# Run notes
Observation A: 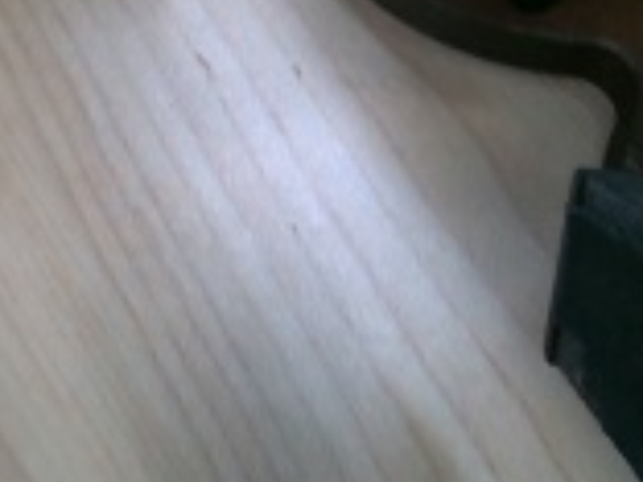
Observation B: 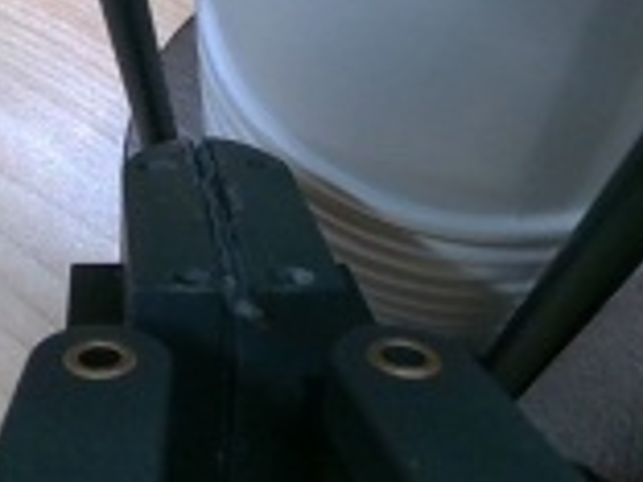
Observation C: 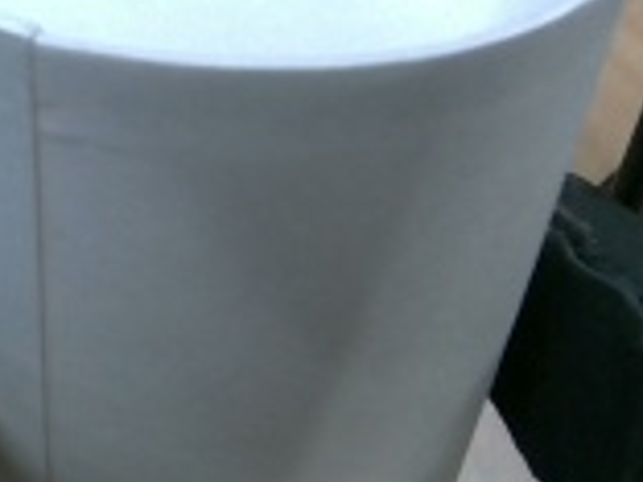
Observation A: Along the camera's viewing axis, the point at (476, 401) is 15 cm out.
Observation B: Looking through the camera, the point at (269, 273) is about 8 cm away.
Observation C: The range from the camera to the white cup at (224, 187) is 5 cm.
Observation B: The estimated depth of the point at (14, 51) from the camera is 18 cm.
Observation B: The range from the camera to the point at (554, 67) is 9 cm.
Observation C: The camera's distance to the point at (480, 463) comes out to 20 cm.
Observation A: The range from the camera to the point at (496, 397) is 15 cm.
